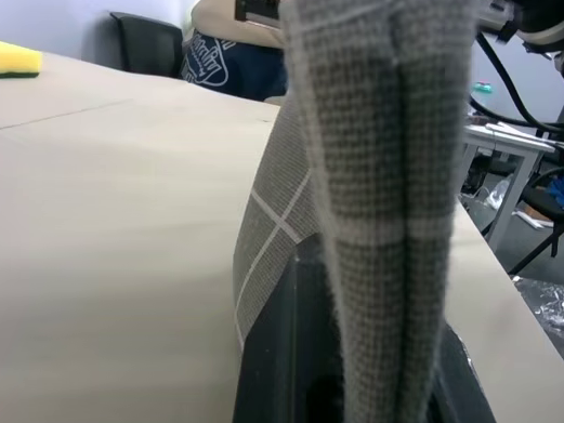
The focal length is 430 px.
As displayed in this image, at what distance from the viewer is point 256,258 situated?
12.4 centimetres

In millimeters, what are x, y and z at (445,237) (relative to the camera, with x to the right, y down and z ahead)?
(23, 4, 58)

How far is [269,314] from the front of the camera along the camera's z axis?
0.068 meters

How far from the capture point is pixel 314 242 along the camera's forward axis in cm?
8.2

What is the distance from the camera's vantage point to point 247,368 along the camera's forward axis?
6.4 cm

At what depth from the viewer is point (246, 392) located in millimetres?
62

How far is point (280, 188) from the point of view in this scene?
0.369 feet

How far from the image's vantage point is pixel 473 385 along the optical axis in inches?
2.50

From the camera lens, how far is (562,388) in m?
0.197

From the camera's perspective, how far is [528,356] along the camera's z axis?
21.6 centimetres
